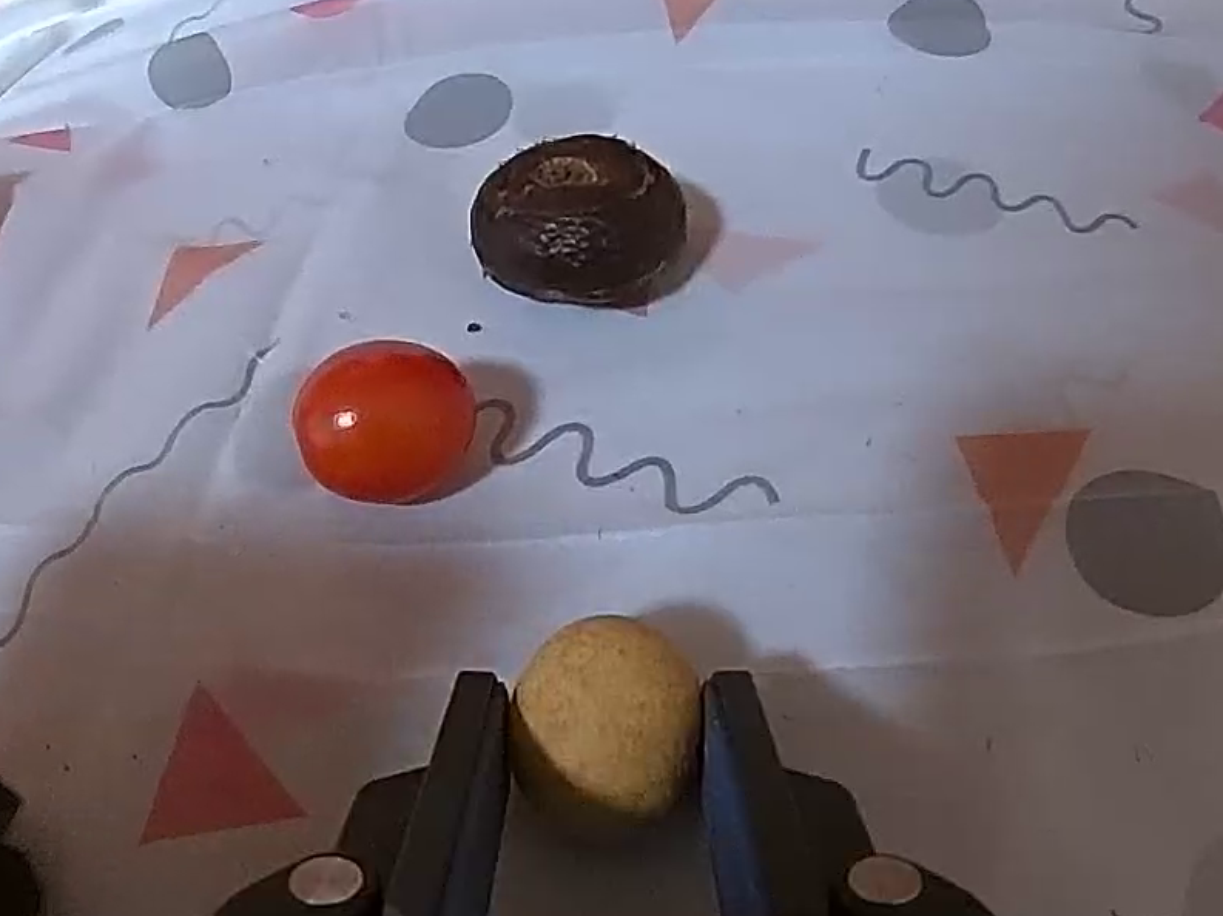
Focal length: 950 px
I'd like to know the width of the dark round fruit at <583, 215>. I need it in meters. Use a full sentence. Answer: A gripper closing on the dark round fruit at <583, 215> needs an opening of about 0.043 m.
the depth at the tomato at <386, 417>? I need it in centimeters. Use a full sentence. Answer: The camera sees the tomato at <386, 417> at a depth of 14.8 cm.
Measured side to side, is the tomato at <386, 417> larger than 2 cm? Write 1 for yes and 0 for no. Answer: 1
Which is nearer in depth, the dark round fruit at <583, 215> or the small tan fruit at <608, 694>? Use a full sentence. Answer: In this photo, of the dark round fruit at <583, 215> and the small tan fruit at <608, 694>, the one closer to the camera is the small tan fruit.
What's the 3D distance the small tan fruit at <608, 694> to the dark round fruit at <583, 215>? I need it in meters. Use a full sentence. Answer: distance from the small tan fruit at <608, 694> to the dark round fruit at <583, 215> is roughly 0.102 m
